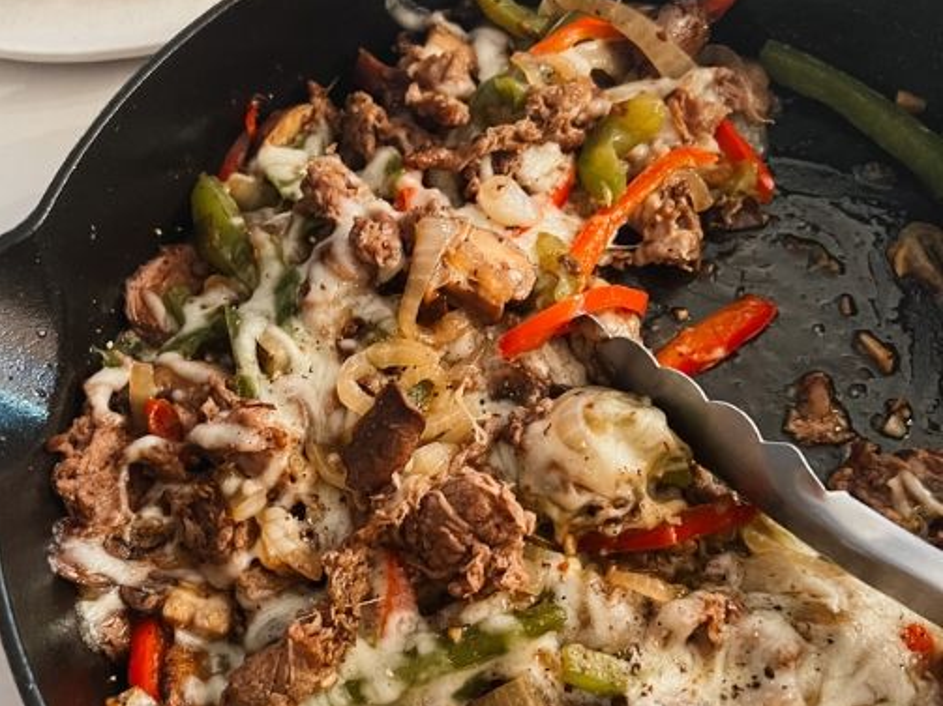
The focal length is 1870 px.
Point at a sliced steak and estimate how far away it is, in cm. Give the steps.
Pixel: (467, 534)
Edge pixels: (404, 517), (522, 549)
Apparent size = √((522 − 404)² + (549 − 517)²) = 122 px
Physical size ≈ 2.8 cm
Distance from the camera = focal length × physical size / apparent size = 1870 × 2.8 / 122 = 42.9 cm
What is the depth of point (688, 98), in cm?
50.7
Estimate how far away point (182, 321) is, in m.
0.480
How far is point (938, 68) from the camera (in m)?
0.507
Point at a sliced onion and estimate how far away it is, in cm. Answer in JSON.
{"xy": [627, 27], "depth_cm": 51.9}
